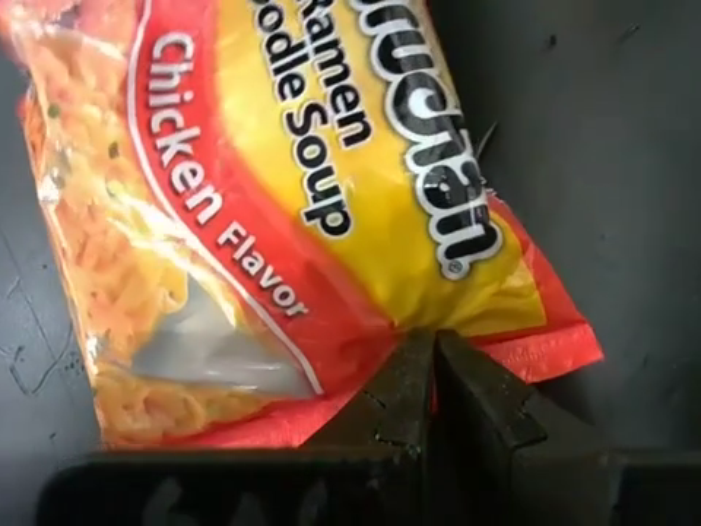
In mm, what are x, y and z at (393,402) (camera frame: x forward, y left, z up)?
(69, -6, -21)

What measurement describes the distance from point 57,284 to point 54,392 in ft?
0.103

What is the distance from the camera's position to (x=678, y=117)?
105mm

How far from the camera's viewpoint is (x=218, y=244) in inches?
3.98

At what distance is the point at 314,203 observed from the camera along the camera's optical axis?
0.098 m

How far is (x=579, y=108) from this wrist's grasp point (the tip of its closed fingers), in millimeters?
69

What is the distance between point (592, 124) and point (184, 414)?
0.115 meters

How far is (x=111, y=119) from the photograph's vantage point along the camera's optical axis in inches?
4.32

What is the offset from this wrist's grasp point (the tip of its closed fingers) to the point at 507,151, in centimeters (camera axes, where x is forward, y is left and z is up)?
(0.7, -2.0, 4.8)

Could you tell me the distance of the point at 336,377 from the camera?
98 mm

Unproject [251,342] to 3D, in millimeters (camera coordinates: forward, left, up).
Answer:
(100, 20, -17)

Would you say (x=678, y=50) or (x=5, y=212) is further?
(x=5, y=212)

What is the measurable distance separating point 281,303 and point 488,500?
0.054m

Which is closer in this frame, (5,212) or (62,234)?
(62,234)

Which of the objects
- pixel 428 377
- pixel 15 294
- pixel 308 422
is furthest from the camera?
pixel 15 294

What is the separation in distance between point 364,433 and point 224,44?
8.6 cm

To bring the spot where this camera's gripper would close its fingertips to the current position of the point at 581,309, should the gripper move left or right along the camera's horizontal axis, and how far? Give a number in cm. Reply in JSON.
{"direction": "right", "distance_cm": 3.3}

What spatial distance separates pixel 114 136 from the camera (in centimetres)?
10.9

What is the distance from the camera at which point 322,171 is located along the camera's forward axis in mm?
98

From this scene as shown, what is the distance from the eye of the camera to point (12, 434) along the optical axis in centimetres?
14.1

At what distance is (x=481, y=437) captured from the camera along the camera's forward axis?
2.67 inches

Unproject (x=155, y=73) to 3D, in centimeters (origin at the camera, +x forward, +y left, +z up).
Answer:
(10.7, 4.2, 4.1)

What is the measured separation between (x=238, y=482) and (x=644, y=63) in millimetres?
127

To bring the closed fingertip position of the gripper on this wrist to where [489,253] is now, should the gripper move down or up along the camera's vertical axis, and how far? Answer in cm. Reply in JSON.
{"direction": "up", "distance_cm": 2.2}

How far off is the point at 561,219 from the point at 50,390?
0.146 m

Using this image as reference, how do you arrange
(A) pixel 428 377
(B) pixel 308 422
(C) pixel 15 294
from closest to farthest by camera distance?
(A) pixel 428 377 < (B) pixel 308 422 < (C) pixel 15 294

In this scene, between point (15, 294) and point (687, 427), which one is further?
point (15, 294)
